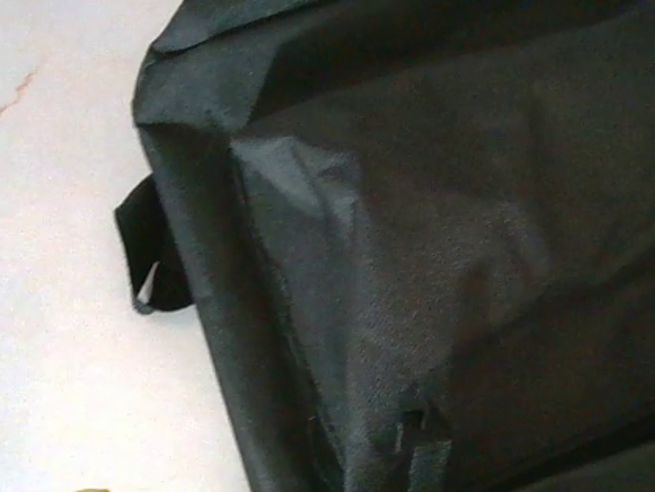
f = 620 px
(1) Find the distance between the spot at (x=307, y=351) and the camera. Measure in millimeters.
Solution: That's 214 mm.
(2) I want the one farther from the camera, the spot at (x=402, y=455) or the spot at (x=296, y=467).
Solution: It's the spot at (x=296, y=467).
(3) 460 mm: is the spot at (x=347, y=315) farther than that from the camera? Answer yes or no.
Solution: No
